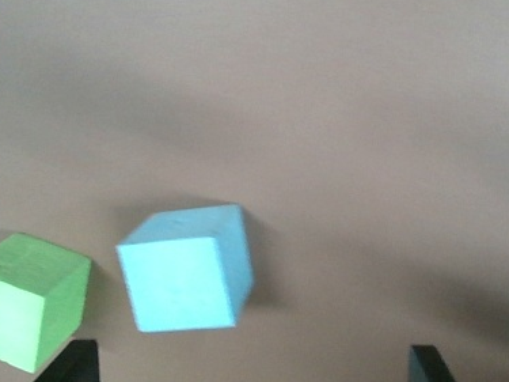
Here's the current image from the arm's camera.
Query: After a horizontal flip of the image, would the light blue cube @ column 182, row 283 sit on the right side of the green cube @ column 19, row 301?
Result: no
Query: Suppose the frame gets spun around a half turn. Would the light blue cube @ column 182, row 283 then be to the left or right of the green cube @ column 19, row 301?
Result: left
